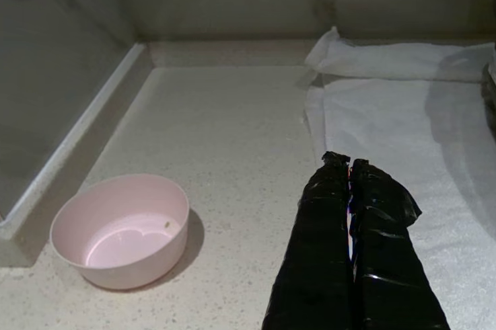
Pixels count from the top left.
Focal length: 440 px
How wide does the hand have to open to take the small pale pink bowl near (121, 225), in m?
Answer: 0.113 meters
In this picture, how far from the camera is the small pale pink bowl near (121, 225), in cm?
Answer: 42.5 centimeters
